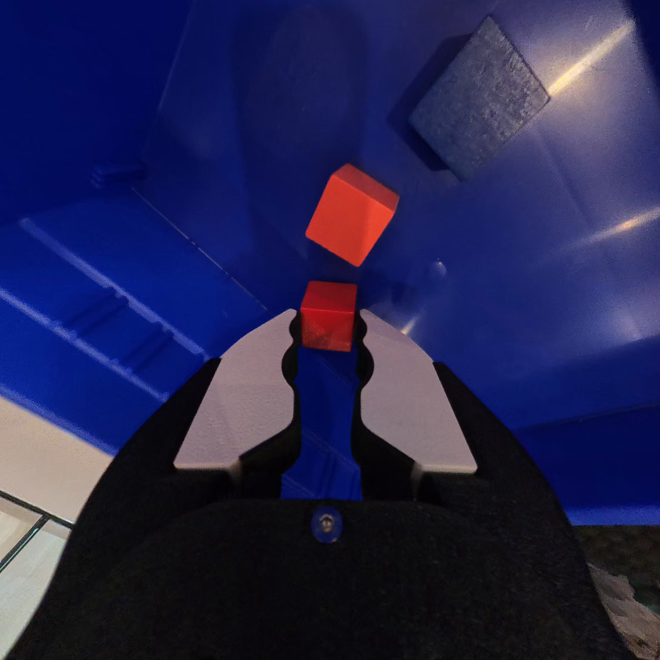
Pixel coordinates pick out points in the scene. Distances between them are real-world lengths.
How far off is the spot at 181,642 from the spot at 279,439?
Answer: 36 millimeters
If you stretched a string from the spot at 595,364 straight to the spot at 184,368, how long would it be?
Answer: 201 millimeters
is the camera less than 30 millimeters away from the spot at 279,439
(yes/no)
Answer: no
